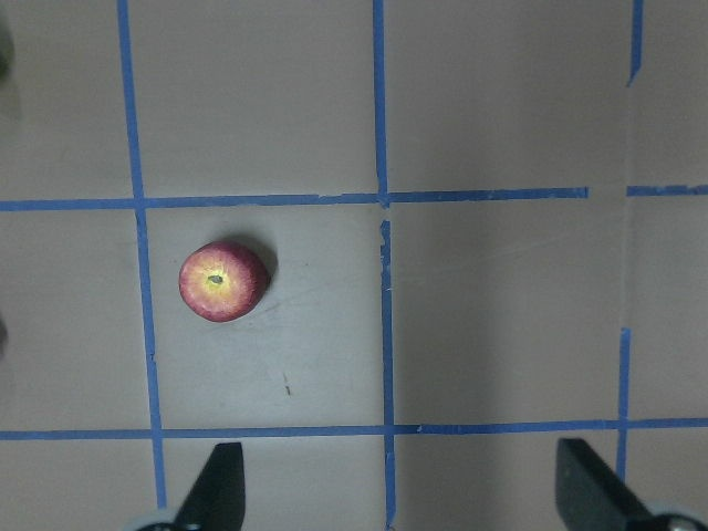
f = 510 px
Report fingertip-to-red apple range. 12.6 inches
